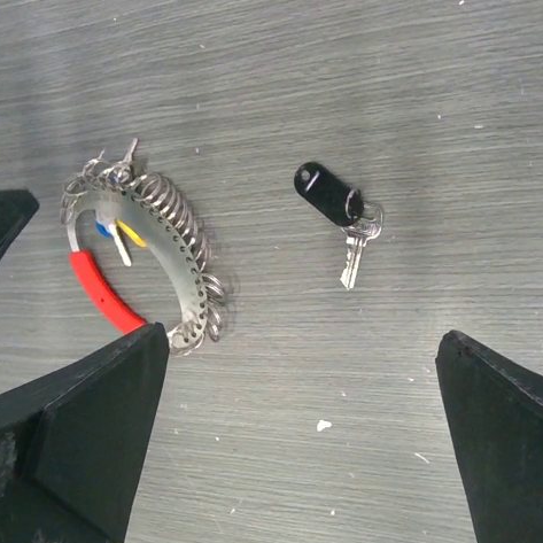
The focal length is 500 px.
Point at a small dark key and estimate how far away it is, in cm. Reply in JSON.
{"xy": [324, 189], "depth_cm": 29.5}
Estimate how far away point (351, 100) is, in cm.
28.5
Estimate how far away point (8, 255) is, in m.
0.392
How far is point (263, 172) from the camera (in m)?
0.310
